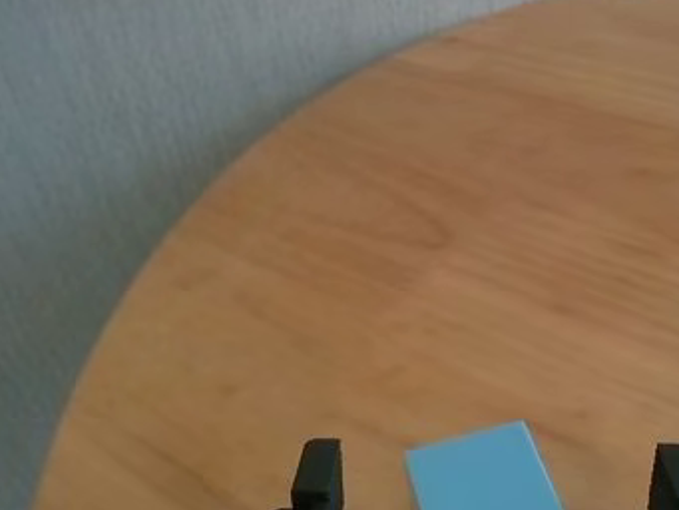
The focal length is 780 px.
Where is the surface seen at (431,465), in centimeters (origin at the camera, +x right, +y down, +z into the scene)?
(2.1, 4.8, 17.6)

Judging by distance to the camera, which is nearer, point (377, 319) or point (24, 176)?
point (377, 319)

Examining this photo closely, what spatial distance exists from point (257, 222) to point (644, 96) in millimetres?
181

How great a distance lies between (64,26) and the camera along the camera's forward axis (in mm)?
346

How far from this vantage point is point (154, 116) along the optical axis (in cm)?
38.3

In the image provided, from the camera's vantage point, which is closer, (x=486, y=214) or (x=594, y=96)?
(x=486, y=214)

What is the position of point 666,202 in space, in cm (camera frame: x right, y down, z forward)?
(12.3, -2.0, 28.1)

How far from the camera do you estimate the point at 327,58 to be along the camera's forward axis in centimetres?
40.0

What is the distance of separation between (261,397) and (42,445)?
27.3 cm

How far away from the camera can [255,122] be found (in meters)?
0.405

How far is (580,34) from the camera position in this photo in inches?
15.35

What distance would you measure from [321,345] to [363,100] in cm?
15.4

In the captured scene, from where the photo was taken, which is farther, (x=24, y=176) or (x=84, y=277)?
(x=84, y=277)

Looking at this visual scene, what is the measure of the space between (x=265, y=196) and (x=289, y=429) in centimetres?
11.8

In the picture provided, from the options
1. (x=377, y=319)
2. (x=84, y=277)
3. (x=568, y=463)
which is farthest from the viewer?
(x=84, y=277)

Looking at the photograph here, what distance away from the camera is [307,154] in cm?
34.0

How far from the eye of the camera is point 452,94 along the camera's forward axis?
36.3cm

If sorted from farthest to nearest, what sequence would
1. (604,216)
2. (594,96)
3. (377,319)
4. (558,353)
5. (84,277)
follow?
(84,277) → (594,96) → (604,216) → (377,319) → (558,353)

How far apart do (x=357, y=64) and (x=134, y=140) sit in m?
0.117

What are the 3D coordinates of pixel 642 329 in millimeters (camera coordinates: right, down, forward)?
(95, 24, 236)

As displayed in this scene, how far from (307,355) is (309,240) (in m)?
0.058

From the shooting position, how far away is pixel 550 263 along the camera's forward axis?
10.45 inches

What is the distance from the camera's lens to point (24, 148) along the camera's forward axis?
0.367 m
